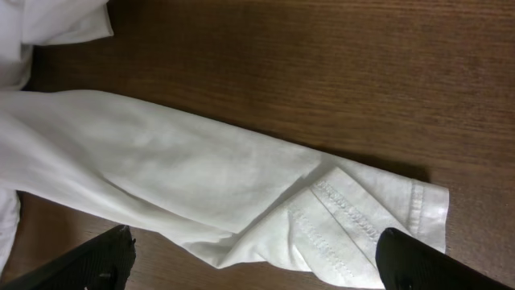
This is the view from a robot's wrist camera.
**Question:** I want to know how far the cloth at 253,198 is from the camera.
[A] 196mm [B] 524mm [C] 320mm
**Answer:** A

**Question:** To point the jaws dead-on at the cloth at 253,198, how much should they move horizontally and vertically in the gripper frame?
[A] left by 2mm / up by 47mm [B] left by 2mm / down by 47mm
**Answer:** B

